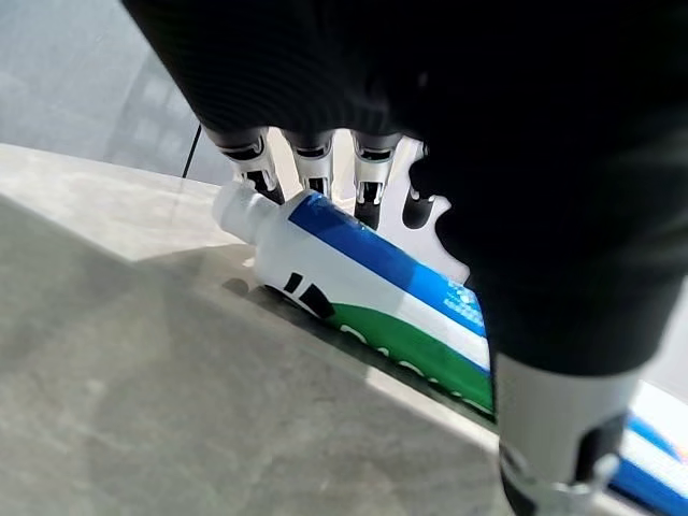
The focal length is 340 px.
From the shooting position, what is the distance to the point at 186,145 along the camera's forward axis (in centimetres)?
59.5

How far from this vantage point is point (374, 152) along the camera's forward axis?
0.118m

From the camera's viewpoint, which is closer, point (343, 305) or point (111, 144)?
point (343, 305)

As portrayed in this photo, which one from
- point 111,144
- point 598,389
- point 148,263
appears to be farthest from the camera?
point 111,144

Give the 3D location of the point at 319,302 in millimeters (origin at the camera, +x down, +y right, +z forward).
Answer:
(9, -12, 128)

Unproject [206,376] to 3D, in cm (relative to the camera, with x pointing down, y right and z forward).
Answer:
(3.0, -4.5, 10.5)

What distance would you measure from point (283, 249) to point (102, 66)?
0.714 meters

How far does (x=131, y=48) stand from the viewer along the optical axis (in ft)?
1.900

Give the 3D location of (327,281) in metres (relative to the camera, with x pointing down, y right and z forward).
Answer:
(0.001, -0.009, 0.126)

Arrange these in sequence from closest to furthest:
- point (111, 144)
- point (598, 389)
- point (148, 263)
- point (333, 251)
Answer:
point (598, 389)
point (148, 263)
point (333, 251)
point (111, 144)

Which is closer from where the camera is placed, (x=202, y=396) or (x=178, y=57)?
(x=178, y=57)

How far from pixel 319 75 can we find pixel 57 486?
0.144m

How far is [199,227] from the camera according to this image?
0.506 ft

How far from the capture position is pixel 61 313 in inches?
3.97

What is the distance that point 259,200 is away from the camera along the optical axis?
0.129 meters

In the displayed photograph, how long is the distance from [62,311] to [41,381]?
0.024 metres

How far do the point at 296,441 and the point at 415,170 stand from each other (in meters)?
0.090

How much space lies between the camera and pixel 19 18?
1.914 ft

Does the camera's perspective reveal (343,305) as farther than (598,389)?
Yes

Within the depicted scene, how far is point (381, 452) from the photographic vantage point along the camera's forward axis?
11.0cm

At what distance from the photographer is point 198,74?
0.069 m

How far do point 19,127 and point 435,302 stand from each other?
33.56 inches

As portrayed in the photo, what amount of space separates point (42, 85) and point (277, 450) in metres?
0.827
